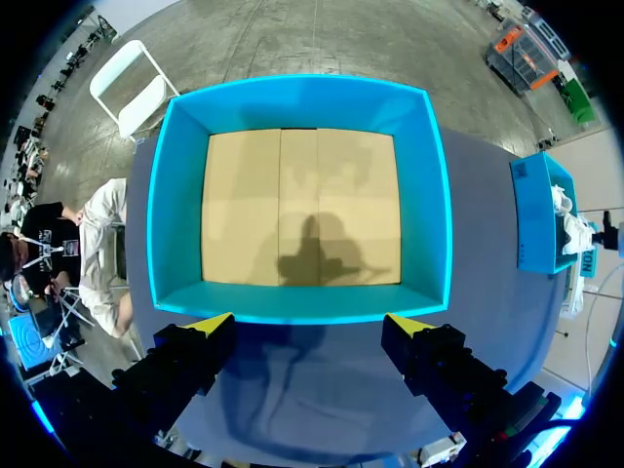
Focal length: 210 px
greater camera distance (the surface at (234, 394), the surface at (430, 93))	the surface at (430, 93)
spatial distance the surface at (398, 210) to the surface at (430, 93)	1.584m
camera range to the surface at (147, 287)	0.338m
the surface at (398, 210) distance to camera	0.341m
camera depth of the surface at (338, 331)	0.342m
